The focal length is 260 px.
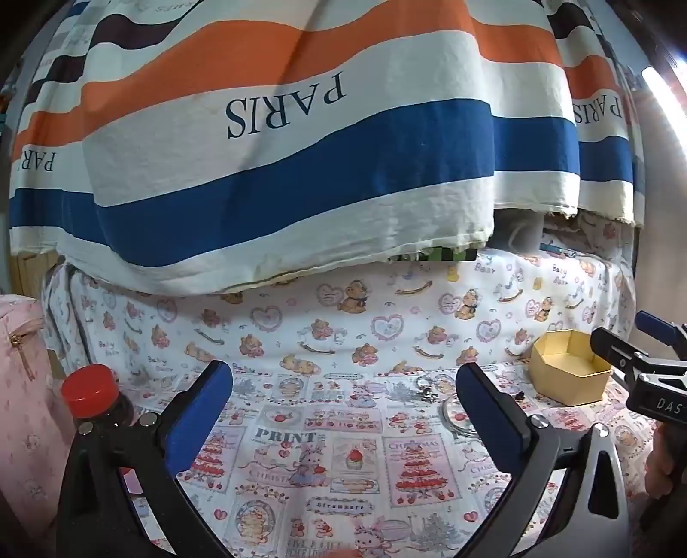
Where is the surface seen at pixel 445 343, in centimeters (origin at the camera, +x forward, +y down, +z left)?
(29.5, 6.9, -12.5)

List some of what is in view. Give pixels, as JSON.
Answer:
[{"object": "clear bangle", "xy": [457, 414]}, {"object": "pink bag", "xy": [21, 386]}, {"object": "red cap", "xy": [92, 393]}]

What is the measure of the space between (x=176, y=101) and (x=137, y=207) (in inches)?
3.77

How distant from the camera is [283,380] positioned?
28.8 cm

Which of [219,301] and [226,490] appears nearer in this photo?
[226,490]

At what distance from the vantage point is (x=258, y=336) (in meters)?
0.289

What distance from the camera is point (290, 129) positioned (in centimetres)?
20.3

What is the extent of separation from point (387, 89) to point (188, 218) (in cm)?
19.5

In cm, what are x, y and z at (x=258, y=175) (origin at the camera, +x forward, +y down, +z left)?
(21.2, -9.9, 7.5)

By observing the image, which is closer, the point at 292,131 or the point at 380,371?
the point at 292,131

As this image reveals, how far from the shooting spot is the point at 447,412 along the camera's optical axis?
22.9 cm

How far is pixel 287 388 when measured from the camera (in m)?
0.274

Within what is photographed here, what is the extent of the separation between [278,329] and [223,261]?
102 mm

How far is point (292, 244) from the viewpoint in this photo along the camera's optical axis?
20.6 cm

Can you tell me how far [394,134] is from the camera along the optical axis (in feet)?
0.533

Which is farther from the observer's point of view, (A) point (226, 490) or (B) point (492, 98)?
(B) point (492, 98)

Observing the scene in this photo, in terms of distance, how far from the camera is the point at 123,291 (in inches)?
10.55

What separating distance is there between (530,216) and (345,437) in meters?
0.330
